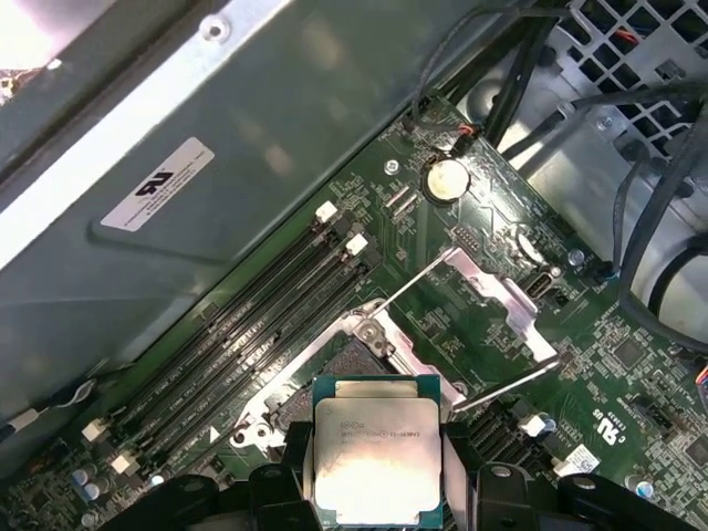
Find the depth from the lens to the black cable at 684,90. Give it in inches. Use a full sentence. The distance between the lens and the black cable at 684,90 is 7.1 inches.
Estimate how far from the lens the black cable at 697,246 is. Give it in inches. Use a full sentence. From the lens, the black cable at 697,246 is about 8.7 inches away.
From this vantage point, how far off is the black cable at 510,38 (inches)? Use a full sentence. The range from the camera to the black cable at 510,38 is 9.2 inches.
